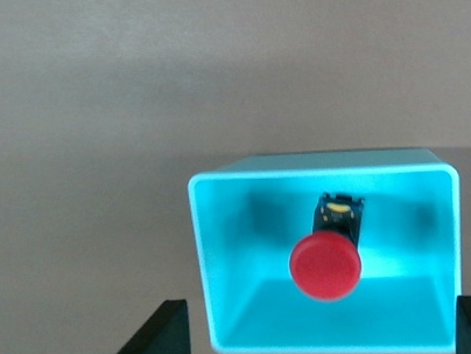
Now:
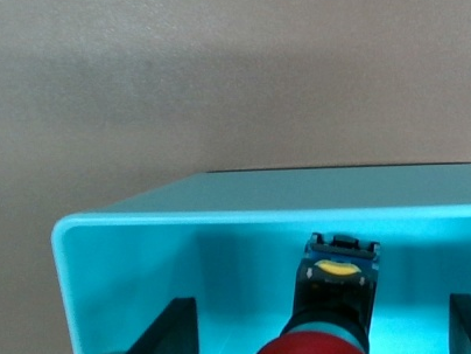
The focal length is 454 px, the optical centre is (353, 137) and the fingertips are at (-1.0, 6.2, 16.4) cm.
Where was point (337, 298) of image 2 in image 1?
[337, 224]
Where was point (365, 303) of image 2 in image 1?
[354, 228]
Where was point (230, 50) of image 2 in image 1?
[265, 61]
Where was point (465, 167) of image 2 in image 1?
[413, 150]
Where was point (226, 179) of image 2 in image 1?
[271, 157]
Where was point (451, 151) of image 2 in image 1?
[405, 139]
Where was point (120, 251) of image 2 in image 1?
[216, 201]
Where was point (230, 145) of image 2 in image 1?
[270, 135]
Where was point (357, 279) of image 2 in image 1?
[349, 214]
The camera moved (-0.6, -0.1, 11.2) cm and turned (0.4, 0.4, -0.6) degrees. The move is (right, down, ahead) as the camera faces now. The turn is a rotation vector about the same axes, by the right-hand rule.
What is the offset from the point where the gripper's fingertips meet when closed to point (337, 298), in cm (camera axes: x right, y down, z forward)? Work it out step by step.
In image 1: (337, 224)
Lens distortion: small
Corrected for the turn = (337, 224) rotated by (-0.4, -0.4, 0.6) degrees = (333, 227)
Shift in y = 227 − 298 = -71 px
Pixels from centre = 227 − 137 = 90 px
Depth = (focal length × move down − pixels from centre × move ahead) ÷ shift = (454 × (-0.1) − 90 × 11.2) ÷ (-71) = (-45.4 − 1008) ÷ (-71) = -1053.4 ÷ (-71) = 14.8 cm
Right of the camera = (x − centre x) × depth ÷ focal length = (337 − 353) × 14.8 ÷ 454 = -0.5 cm
Down from the camera = (y − centre y) × depth ÷ focal length = (298 − 137) × 14.8 ÷ 454 = 5.2 cm
From the fingertips = (right, down, depth) − fingertips = (-0.5, 5.2, 14.8) − (-1.0, 6.2, 16.4) = (0.5, -1.0, -1.6) cm
Between the fingers? maybe
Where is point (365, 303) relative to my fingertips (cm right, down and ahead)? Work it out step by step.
In image 1: (354, 228)
Lens distortion: small
Corrected for the turn = (354, 228) rotated by (-0.4, -0.4, 0.6) degrees = (350, 231)
Shift in y = 231 − 303 = -72 px
Pixels from centre = 231 − 137 = 94 px
Depth = (focal length × move down − pixels from centre × move ahead) ÷ shift = (454 × (-0.1) − 94 × 11.2) ÷ (-72) = (-45.4 − 1052.8) ÷ (-72) = -1098.2 ÷ (-72) = 15.3 cm
Right of the camera = (x − centre x) × depth ÷ focal length = (365 − 353) × 15.3 ÷ 454 = 0.4 cm
Down from the camera = (y − centre y) × depth ÷ focal length = (303 − 137) × 15.3 ÷ 454 = 5.6 cm
From the fingertips = (right, down, depth) − fingertips = (0.4, 5.6, 15.3) − (-1.0, 6.2, 16.4) = (1.4, -0.6, -1.1) cm
Between the fingers? yes
